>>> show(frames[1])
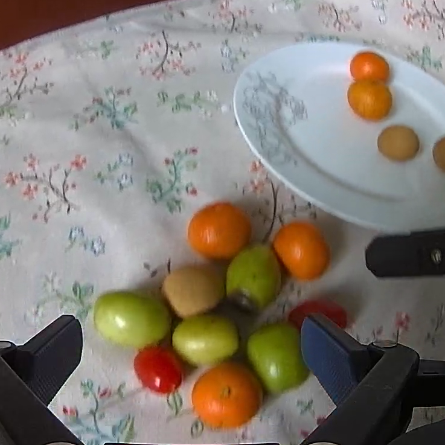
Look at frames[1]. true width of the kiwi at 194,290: 2.9 cm
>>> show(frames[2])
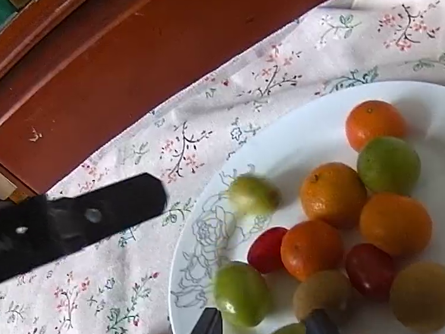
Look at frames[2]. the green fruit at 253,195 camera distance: 25.5 cm
